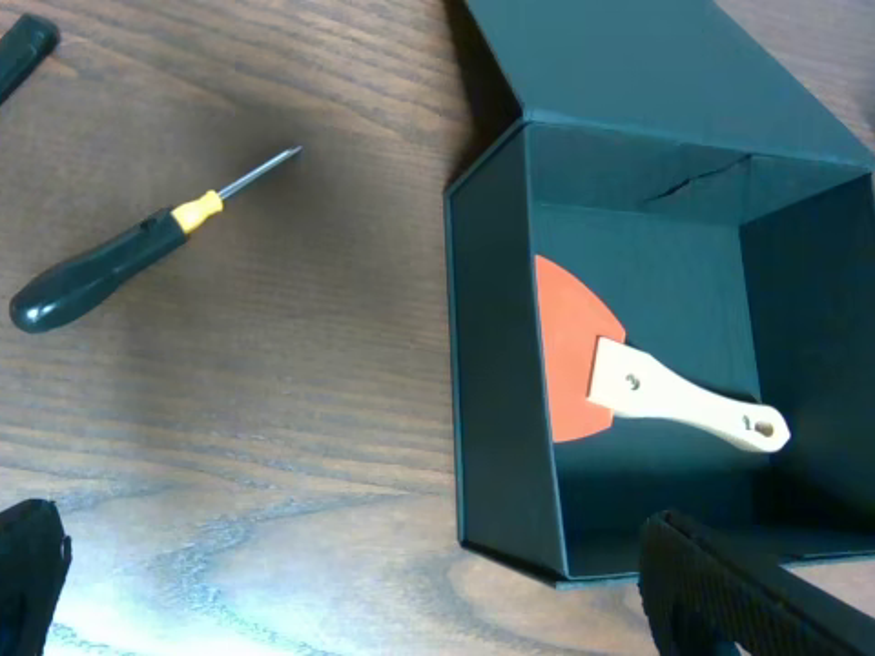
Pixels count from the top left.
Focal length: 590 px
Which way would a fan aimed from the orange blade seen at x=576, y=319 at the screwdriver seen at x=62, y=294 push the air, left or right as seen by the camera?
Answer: Left
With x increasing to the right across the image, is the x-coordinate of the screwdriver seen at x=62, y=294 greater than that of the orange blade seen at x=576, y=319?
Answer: No
